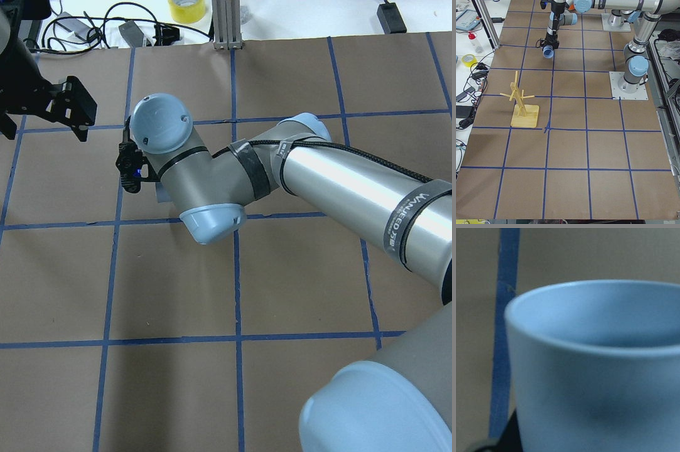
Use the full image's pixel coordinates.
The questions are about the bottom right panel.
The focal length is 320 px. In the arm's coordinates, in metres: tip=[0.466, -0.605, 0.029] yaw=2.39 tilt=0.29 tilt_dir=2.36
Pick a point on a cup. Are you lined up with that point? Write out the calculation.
Cup: pixel (625, 370)
Spot straight below the gripper: (593, 387)
Error right in the picture ~ -0.014 m, ignoring height (the point only appears right of the landing spot because of the viewpoint)
Error up in the picture ~ 0.042 m
Picture right, in the arm's axes = (cos(yaw), sin(yaw)) = (cos(2.39), sin(2.39)) = (-0.731, 0.683)
Picture up, in the arm's axes = (-sin(yaw), cos(yaw)) = (-0.683, -0.731)
Move = error right * picture right + error up * picture up = -0.014 * (-0.731, 0.683) + 0.042 * (-0.683, -0.731) = (-0.018, -0.040) m
Target = tip + move = (0.466, -0.605) + (-0.018, -0.040) = (0.448, -0.645) m
Length of the move = sqrt((-0.018)**2 + (-0.040)**2) = 0.044 m
Lined up (within 0.02 m)? 0.044 >= 0.02, so no
